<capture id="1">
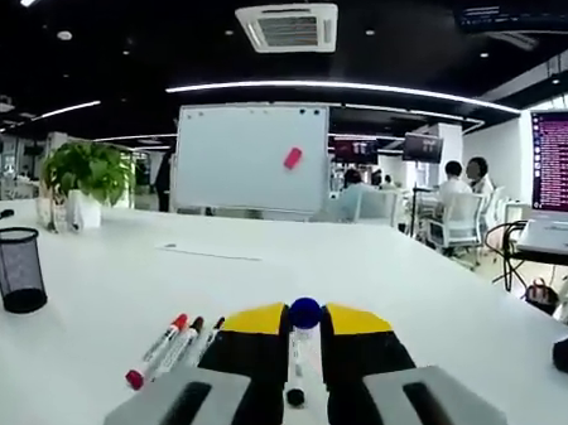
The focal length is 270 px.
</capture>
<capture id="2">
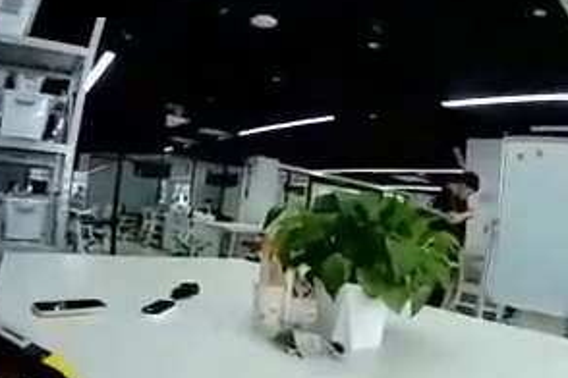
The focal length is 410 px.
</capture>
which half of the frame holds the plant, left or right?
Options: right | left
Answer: right
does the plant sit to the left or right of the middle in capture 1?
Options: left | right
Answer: left
